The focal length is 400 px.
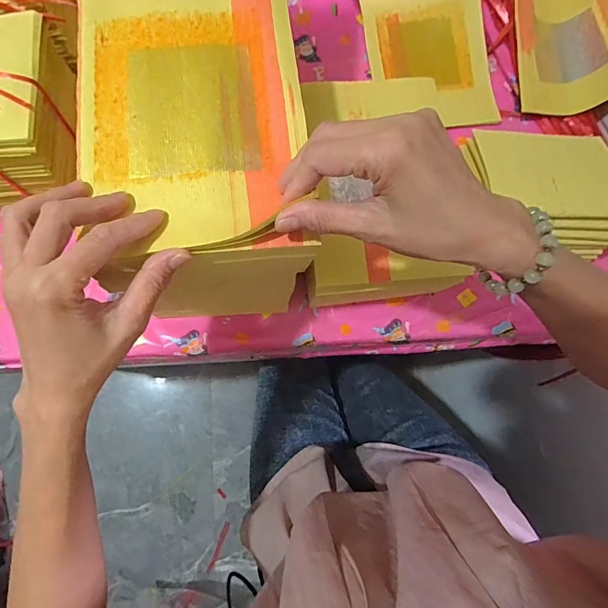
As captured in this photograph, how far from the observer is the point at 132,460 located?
1132 mm

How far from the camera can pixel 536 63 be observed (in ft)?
1.905

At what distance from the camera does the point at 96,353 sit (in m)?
0.229

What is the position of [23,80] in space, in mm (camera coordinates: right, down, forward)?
(-291, -232, 378)

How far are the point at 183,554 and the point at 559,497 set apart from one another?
920mm

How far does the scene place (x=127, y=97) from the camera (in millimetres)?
273

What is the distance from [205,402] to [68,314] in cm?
104.0

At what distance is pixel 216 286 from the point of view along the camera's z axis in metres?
0.454

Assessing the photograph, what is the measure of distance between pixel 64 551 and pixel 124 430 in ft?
3.241

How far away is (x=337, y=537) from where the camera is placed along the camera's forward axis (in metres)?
0.328

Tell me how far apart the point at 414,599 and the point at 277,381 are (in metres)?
0.456

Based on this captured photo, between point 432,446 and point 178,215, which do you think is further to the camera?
point 432,446

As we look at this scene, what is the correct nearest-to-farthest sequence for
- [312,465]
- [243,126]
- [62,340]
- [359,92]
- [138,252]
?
[62,340] → [138,252] → [243,126] → [359,92] → [312,465]

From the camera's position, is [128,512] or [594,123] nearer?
[594,123]

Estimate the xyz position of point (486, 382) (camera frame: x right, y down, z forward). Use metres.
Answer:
(0.367, 0.159, 0.877)

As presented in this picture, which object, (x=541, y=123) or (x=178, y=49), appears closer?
(x=178, y=49)

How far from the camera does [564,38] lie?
0.589 meters

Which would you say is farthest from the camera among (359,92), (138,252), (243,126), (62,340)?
(359,92)

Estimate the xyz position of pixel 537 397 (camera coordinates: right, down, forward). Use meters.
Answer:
(0.412, 0.166, 0.779)

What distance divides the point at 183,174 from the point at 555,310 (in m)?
0.263

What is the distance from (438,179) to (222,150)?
0.146 metres

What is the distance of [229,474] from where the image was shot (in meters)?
1.152

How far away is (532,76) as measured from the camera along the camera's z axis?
571 millimetres
